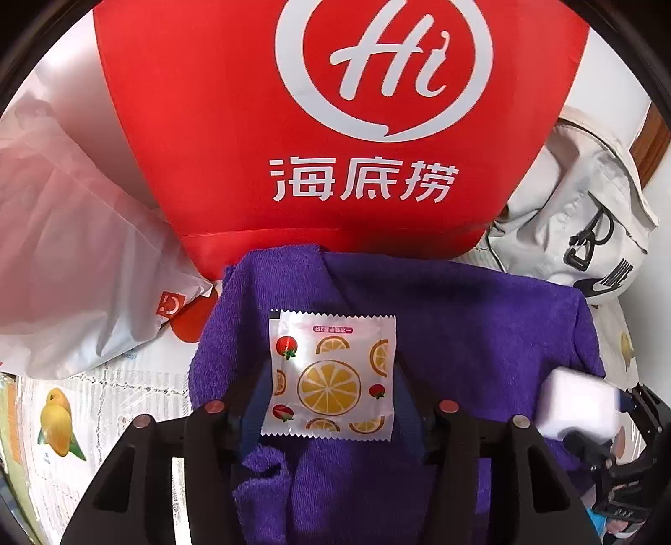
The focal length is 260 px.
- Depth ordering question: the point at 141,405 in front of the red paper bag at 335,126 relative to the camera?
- no
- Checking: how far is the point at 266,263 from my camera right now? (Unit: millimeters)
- 149 millimeters
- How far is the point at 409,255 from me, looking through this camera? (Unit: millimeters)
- 179 millimeters
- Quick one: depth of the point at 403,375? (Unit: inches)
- 4 inches
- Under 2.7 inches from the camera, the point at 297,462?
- no
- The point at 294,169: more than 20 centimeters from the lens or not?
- no
